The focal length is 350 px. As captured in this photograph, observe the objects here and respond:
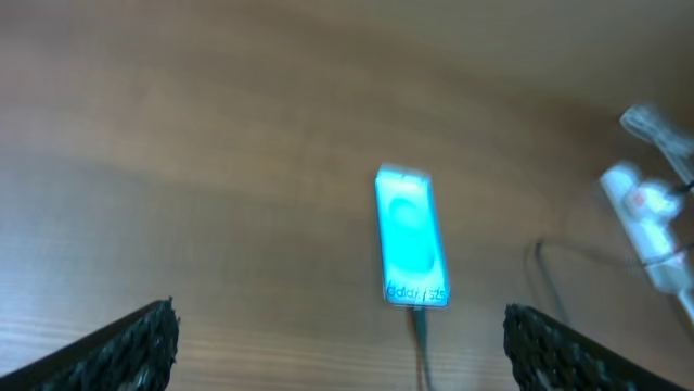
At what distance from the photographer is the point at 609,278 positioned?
0.469 meters

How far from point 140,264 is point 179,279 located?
3.1cm

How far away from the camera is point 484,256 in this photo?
40.2 centimetres

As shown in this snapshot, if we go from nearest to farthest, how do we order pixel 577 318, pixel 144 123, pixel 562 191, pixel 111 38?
pixel 144 123, pixel 111 38, pixel 577 318, pixel 562 191

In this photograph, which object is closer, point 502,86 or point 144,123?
point 144,123

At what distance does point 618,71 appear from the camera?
69.5cm

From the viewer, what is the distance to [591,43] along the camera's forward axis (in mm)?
644

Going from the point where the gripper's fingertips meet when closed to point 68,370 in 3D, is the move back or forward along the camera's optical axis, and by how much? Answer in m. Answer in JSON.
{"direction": "back", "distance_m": 0.035}

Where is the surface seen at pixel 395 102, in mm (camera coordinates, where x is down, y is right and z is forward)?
(-132, 67, 494)

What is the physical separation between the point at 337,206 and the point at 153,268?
0.173 metres

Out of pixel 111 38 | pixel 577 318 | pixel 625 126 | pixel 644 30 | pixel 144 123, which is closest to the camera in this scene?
pixel 144 123

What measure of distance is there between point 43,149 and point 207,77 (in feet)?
0.554

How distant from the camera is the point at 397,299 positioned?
0.328m

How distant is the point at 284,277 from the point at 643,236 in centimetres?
55.9

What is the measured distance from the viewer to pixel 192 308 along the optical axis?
26.1 centimetres

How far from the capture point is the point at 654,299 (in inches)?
18.96

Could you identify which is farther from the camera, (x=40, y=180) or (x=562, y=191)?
(x=562, y=191)

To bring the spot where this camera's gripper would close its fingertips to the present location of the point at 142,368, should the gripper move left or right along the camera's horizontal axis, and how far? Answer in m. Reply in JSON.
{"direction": "left", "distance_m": 0.047}

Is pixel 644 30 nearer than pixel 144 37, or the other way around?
pixel 144 37

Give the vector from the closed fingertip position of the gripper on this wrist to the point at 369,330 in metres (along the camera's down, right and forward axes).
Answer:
(0.082, 0.020, 0.209)

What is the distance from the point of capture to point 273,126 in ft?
1.269

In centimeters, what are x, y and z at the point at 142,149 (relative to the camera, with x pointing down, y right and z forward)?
(-4.2, -18.4, 31.4)

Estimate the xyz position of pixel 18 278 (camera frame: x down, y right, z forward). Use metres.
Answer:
(0.055, -0.219, 0.232)

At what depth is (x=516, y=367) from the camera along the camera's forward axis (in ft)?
0.308

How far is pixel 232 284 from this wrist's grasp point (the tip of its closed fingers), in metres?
0.211

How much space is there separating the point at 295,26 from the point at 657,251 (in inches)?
24.57

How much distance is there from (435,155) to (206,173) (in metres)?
0.285
